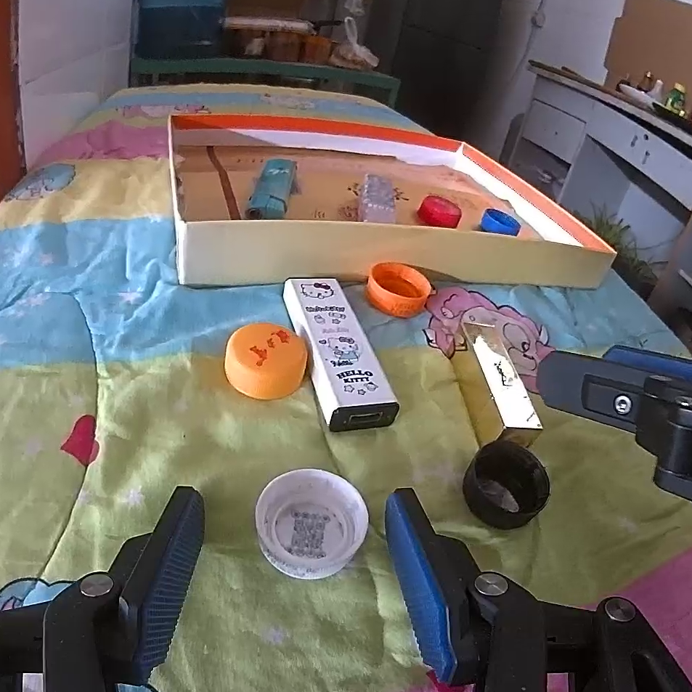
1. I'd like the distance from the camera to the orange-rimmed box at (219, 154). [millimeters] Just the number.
339
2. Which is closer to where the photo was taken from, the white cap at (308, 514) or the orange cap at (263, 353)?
white cap
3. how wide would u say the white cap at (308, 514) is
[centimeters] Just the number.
3.1
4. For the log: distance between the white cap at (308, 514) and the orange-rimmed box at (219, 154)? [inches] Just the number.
12.6
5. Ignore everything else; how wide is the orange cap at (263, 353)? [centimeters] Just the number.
2.9
